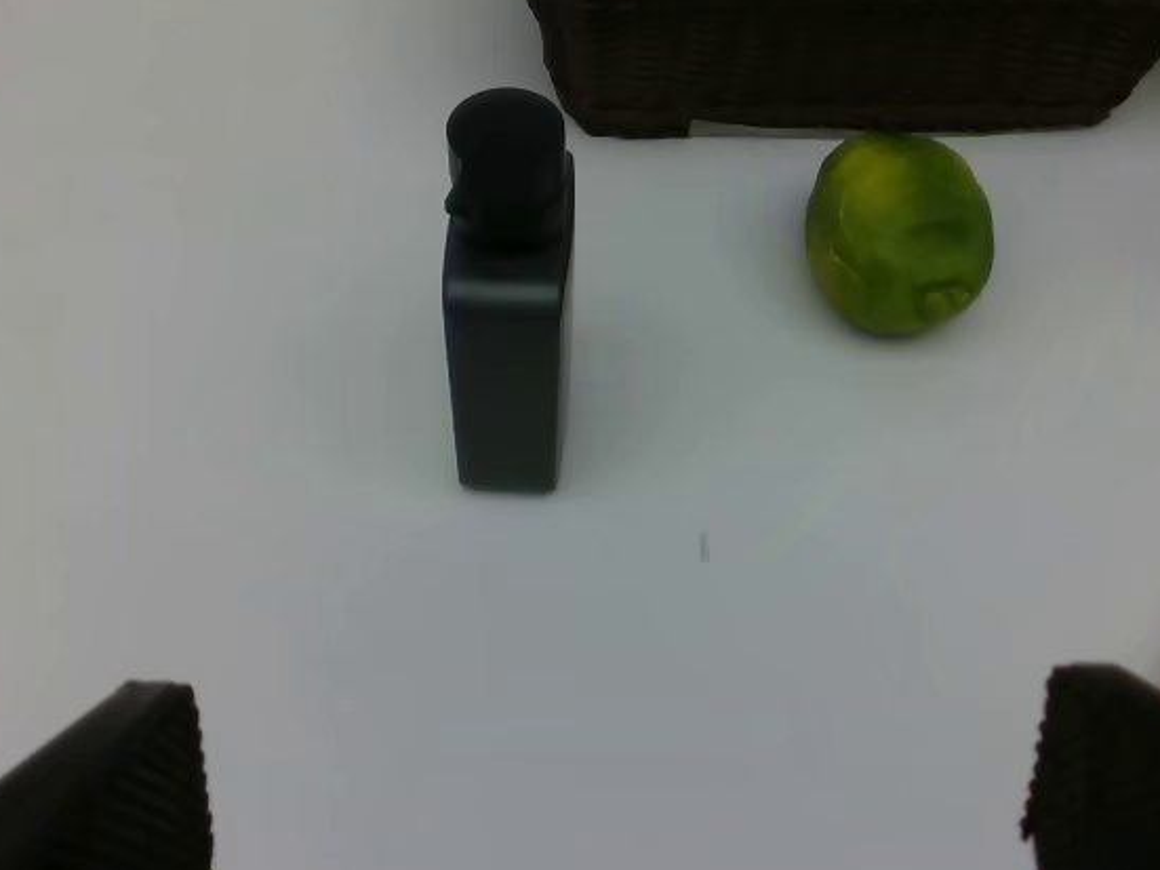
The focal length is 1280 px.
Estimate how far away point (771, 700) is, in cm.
39.2
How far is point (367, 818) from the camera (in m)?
0.365
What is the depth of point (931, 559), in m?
0.425
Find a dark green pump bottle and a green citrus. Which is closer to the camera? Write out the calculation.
Dark green pump bottle: at (510, 319), depth: about 35.1 cm
Green citrus: at (902, 232), depth: about 44.5 cm
Compare the depths: 35.1 < 44.5
Closer: dark green pump bottle
